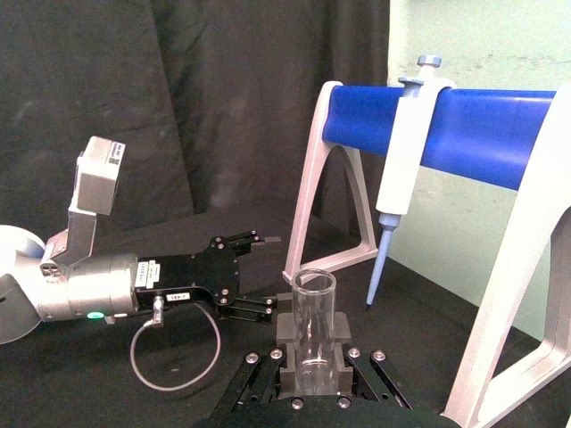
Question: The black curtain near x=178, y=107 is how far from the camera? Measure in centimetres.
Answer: That's 68.4 centimetres.

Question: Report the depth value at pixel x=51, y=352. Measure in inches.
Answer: Depth: 16.2 inches.

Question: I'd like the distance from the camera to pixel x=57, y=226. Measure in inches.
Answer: Estimated at 26.3 inches.

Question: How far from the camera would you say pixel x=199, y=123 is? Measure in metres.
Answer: I'd estimate 0.714 metres.

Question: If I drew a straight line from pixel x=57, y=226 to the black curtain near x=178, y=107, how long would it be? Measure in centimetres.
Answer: I'd say 32.6 centimetres.

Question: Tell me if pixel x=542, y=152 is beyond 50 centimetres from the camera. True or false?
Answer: false

